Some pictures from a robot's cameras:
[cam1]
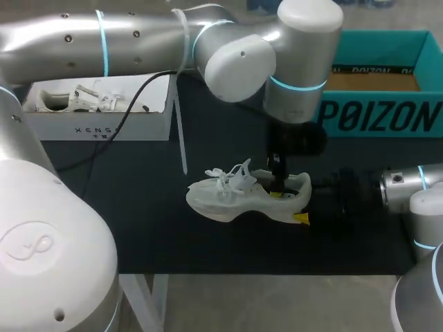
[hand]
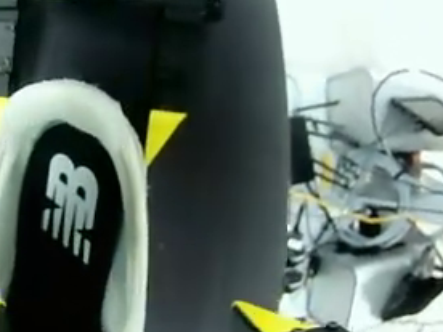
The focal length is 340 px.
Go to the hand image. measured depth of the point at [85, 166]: 17cm.
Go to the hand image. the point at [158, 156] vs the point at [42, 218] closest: The point at [42, 218].
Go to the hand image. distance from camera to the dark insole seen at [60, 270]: 17cm.
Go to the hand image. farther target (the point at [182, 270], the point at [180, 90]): The point at [182, 270].
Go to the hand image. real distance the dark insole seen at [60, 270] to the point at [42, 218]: 3cm.
